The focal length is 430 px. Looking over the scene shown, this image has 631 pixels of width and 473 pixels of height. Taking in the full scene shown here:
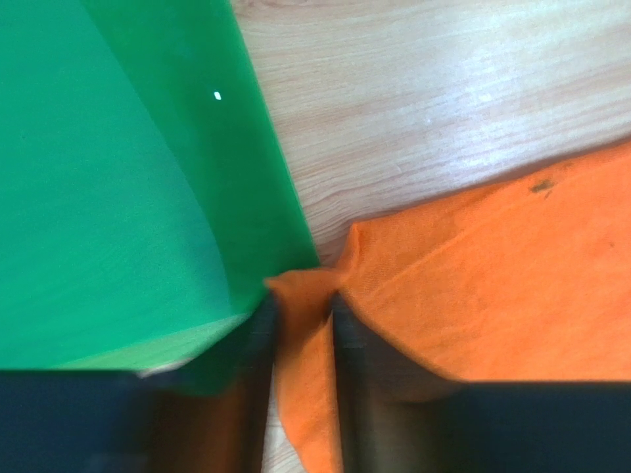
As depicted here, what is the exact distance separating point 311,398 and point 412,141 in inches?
4.11

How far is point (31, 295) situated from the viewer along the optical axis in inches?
5.80

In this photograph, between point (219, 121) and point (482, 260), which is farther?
point (482, 260)

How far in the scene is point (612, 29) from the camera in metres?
0.122

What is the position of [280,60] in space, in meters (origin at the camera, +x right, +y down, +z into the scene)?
(-0.010, -0.050, 0.122)

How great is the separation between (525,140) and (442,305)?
6.2 centimetres

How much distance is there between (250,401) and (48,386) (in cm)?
4.1

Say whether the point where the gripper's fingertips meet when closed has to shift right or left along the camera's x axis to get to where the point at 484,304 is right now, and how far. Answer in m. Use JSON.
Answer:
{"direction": "right", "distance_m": 0.066}

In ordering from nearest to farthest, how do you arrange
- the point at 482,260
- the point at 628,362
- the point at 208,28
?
the point at 208,28 → the point at 482,260 → the point at 628,362

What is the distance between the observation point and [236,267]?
14.7 cm

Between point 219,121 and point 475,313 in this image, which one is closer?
point 219,121

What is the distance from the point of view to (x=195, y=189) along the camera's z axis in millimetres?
135

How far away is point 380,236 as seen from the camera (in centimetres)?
14.3

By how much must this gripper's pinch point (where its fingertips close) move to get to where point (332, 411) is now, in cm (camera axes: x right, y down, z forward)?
(1.1, 5.1, 2.3)

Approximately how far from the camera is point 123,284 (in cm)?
14.7

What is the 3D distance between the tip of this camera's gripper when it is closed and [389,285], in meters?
0.030

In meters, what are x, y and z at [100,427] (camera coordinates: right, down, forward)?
(-0.015, 0.014, 0.030)

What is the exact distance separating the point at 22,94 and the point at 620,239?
0.196 meters

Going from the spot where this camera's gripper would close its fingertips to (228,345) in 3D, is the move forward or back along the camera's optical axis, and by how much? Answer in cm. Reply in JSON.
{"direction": "back", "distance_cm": 5.9}

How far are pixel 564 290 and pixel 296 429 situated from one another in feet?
0.383

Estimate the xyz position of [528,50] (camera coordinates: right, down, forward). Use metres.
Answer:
(0.061, -0.053, 0.123)

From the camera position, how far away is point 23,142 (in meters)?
0.126

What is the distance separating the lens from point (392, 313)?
0.155m

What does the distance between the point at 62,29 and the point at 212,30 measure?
0.133ft

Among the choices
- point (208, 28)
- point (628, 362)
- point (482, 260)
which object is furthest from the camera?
point (628, 362)

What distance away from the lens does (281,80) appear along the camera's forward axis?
124mm

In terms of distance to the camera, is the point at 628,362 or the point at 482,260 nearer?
the point at 482,260
